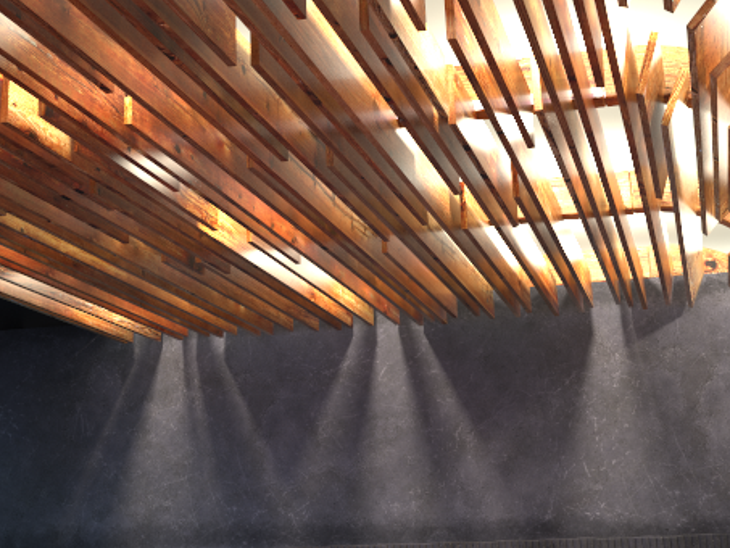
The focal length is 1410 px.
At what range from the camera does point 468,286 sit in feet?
23.7

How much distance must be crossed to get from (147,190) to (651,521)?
3.78 metres

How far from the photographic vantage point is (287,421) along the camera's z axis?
834 cm

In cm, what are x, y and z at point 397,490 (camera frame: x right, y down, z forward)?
(17, 118, 812)

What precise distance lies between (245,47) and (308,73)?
245mm

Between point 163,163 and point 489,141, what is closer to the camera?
point 163,163

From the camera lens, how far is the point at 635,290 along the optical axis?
26.3 ft

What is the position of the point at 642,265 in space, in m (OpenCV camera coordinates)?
(1.54, -0.06, 8.03)

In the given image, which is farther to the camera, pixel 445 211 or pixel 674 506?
pixel 674 506

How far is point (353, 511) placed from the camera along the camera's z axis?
816 cm

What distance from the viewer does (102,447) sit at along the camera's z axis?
8574 mm

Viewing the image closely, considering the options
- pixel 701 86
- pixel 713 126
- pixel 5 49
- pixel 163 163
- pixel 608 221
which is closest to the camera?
pixel 5 49

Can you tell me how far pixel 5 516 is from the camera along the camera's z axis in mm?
8634

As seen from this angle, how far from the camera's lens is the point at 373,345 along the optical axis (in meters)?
8.31

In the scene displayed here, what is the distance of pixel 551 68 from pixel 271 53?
0.88 meters

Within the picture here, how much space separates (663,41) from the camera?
5.67 m

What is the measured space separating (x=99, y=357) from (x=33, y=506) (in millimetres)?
939

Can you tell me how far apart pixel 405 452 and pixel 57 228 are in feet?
9.97

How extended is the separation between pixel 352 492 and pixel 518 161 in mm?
3627

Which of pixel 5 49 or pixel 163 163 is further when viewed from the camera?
pixel 163 163

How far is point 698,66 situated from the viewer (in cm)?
390

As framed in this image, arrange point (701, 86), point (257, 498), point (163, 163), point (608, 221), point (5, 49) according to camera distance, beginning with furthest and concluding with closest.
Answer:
point (257, 498)
point (608, 221)
point (163, 163)
point (701, 86)
point (5, 49)

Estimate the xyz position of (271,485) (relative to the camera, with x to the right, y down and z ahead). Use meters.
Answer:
(-0.54, 1.18, 8.30)
